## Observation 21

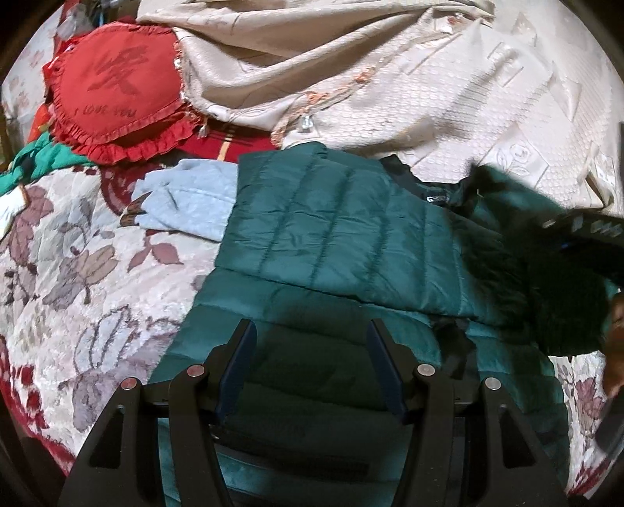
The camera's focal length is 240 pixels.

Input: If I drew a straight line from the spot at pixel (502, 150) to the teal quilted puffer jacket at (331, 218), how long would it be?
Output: It comes to 39 cm.
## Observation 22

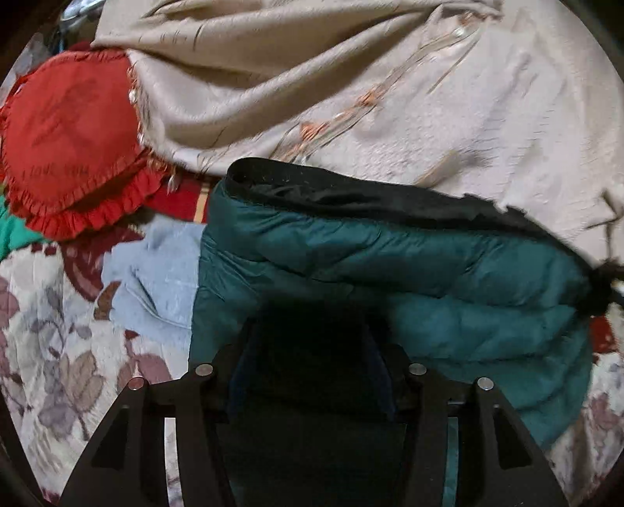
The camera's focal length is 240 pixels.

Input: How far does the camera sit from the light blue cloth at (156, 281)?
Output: Roughly 21 cm.
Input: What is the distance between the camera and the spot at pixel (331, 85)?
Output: 25 cm.
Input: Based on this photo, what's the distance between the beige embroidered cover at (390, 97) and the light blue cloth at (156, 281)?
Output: Straight line: 34 cm.
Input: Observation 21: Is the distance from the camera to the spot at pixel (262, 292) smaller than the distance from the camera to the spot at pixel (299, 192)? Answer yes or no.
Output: yes
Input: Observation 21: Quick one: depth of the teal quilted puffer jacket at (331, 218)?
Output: It's roughly 23 cm from the lens.
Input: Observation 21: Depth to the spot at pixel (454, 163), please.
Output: Maybe 33 cm.
